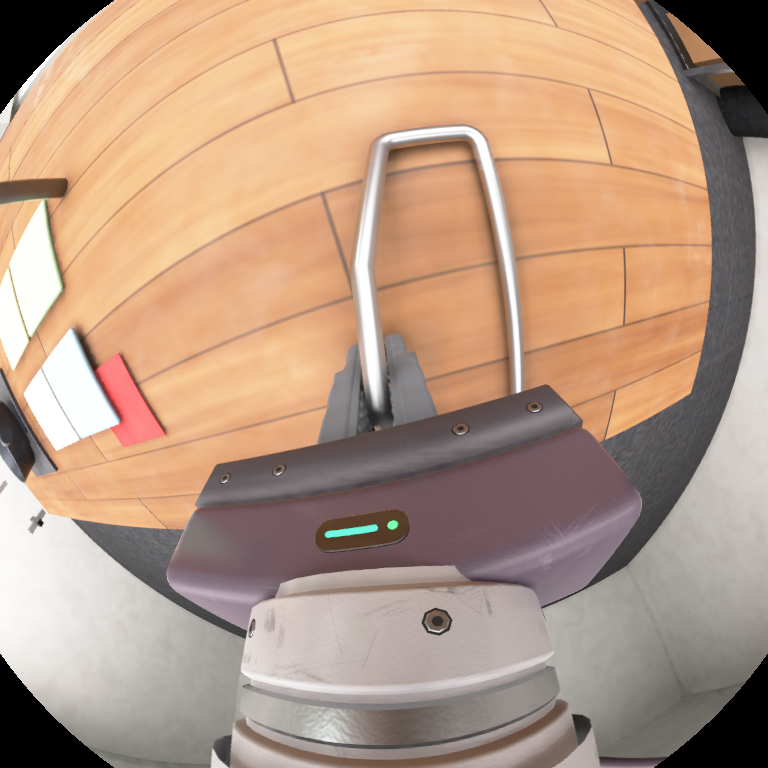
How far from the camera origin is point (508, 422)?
6.5 cm

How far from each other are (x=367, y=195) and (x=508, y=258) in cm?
9.3

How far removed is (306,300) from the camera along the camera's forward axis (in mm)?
170

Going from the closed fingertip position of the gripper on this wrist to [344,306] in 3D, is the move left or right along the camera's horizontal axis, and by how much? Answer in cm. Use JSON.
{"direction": "left", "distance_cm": 2.2}

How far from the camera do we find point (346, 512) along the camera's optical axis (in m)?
0.054

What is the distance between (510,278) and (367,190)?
0.331 ft

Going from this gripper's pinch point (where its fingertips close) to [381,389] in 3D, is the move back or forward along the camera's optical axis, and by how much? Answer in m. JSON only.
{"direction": "back", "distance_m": 0.063}

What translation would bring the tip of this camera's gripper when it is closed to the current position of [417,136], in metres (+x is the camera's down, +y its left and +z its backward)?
(-0.119, -0.022, 0.071)

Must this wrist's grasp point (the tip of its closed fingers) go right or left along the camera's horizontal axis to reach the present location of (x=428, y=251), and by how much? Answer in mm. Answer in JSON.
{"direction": "right", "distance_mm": 31}

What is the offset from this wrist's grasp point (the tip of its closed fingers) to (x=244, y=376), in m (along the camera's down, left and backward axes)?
(0.013, 0.100, -0.007)

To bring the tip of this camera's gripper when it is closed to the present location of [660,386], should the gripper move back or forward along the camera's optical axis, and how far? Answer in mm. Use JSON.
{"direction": "forward", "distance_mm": 37}

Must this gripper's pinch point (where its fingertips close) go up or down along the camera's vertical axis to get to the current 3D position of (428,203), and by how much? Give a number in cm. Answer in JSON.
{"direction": "up", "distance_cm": 9.0}

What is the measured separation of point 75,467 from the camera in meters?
0.244

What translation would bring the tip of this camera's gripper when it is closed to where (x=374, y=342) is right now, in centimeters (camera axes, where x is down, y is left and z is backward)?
(0.1, 0.1, 6.5)

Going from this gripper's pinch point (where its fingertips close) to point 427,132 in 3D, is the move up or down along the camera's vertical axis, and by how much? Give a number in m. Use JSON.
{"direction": "up", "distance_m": 0.122}

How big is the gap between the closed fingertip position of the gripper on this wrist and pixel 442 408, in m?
0.067

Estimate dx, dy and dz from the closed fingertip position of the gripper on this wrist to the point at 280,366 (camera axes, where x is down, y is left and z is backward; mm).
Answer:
(6, 70, -5)

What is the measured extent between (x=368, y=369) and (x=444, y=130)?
0.470 ft

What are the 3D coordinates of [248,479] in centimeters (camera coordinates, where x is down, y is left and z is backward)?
(2.8, 3.9, -7.2)

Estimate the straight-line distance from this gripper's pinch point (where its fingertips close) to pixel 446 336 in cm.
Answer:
4.7
